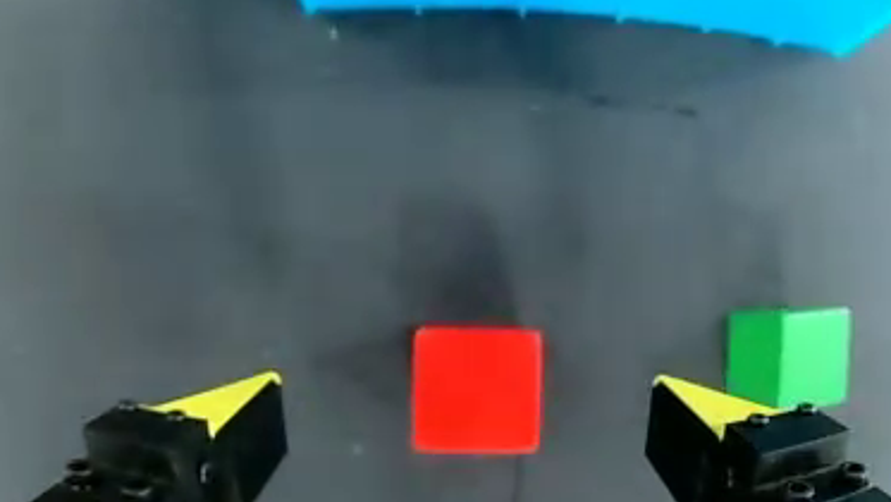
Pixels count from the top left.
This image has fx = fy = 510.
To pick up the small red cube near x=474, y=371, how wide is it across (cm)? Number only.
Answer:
2.9
